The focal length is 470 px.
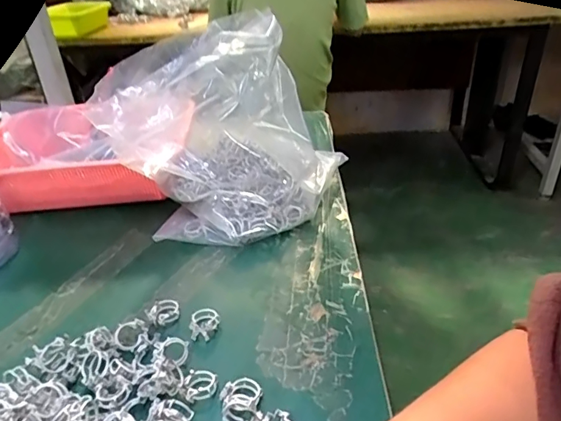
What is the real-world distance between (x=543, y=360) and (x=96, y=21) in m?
1.573

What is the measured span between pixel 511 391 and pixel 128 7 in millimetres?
1723

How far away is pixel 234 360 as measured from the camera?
40.5 cm

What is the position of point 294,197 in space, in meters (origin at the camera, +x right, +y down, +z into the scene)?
(0.016, -0.015, 0.550)

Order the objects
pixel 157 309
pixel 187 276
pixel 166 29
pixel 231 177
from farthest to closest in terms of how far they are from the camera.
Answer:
pixel 166 29 → pixel 231 177 → pixel 187 276 → pixel 157 309

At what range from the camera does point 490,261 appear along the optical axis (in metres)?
1.560

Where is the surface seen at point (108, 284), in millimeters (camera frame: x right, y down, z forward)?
(-184, 79, 500)

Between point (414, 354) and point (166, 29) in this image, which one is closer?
point (414, 354)

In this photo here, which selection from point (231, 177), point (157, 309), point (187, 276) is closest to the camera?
point (157, 309)

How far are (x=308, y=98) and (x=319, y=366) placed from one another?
0.973 m

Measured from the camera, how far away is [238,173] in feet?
1.832

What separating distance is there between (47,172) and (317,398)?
0.432 meters

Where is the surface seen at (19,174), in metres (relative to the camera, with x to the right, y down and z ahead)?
(-0.323, -0.045, 0.579)

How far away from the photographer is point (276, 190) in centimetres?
53.5

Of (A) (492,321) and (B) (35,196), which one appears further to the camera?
(A) (492,321)

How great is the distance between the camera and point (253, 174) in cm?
56.1

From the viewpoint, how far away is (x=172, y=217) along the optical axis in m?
0.578

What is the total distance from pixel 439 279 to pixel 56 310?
4.278 feet

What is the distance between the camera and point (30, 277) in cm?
55.1

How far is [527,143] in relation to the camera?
5.725ft

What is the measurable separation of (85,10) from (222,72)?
1.239 metres

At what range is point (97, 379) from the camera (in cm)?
37.9

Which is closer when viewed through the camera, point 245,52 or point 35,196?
point 245,52
